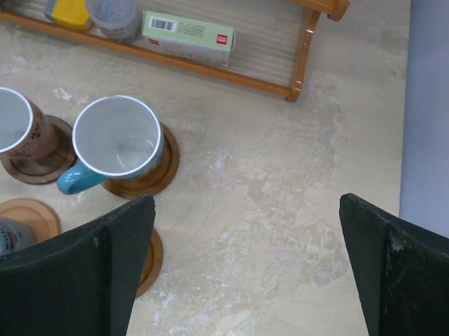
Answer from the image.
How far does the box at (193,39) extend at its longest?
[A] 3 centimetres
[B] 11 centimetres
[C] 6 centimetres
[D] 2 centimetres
[B] 11 centimetres
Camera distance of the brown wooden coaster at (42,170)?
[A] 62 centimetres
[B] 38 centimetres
[B] 38 centimetres
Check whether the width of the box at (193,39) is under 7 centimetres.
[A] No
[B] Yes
[B] Yes
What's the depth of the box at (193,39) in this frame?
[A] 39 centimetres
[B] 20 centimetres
[A] 39 centimetres
